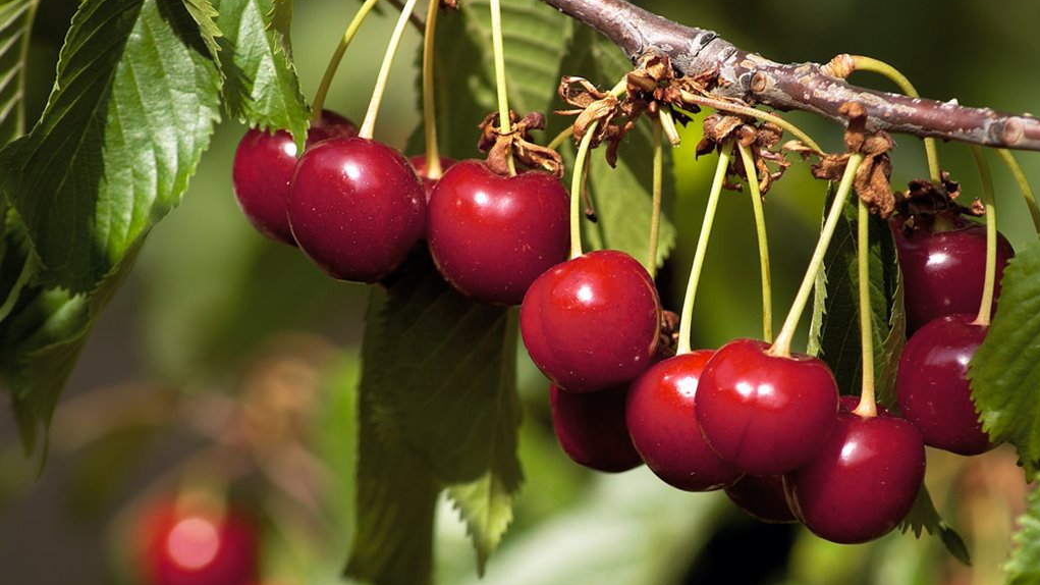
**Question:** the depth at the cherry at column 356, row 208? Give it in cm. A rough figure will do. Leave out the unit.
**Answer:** 33

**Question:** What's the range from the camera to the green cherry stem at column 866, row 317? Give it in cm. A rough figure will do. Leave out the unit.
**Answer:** 32

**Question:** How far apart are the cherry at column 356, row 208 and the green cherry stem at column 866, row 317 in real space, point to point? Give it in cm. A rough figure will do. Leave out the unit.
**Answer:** 8

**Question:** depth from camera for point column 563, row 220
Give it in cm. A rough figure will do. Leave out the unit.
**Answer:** 34

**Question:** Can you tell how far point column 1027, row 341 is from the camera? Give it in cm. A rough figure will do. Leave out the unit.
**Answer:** 32

